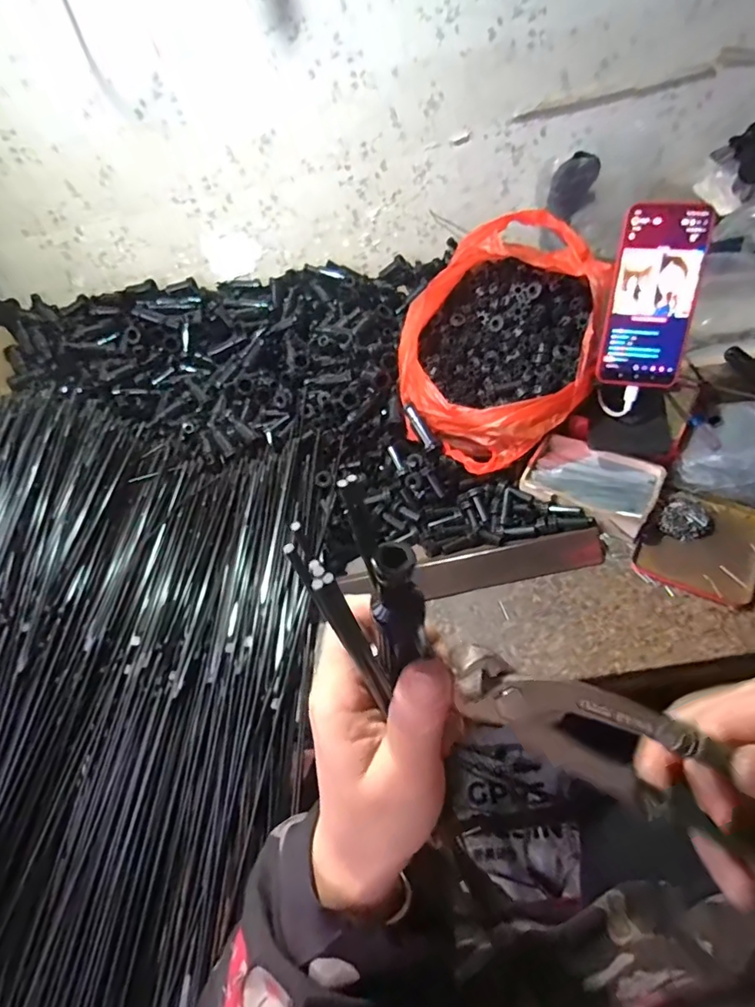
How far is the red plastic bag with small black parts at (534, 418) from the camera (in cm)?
57.9
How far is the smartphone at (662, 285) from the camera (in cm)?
49.9
